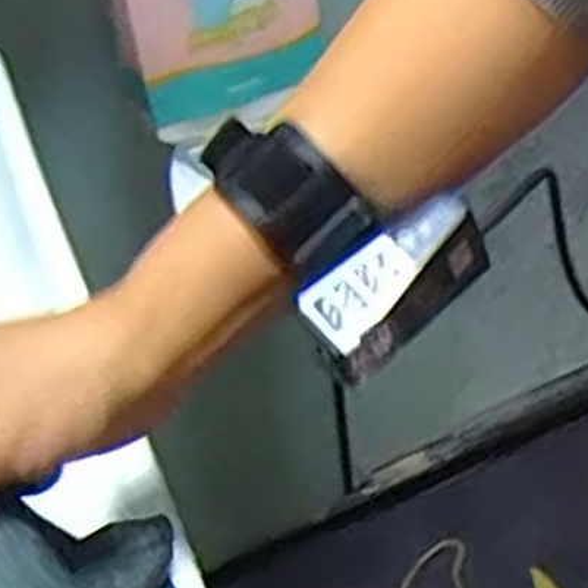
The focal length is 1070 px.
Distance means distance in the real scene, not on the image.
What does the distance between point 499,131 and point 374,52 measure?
0.175ft

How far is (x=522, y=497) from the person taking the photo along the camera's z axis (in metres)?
1.320

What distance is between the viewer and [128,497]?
456mm

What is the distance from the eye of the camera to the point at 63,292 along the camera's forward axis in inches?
32.12

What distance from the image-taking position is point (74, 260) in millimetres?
811

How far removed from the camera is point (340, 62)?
1.234ft

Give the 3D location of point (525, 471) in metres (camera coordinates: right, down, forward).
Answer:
(0.287, 0.217, 1.338)

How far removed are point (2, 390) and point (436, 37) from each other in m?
0.186

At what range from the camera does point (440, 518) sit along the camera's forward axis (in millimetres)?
1314

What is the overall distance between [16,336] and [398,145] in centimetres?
14.4

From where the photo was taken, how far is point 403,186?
0.370 meters

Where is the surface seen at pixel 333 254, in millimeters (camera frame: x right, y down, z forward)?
(14, -14, 368)

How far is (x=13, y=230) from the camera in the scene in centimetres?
77.0

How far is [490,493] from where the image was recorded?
1329 millimetres

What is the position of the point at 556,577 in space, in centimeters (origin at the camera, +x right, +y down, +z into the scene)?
(30.2, 32.1, 125.1)

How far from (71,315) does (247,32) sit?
1.257ft
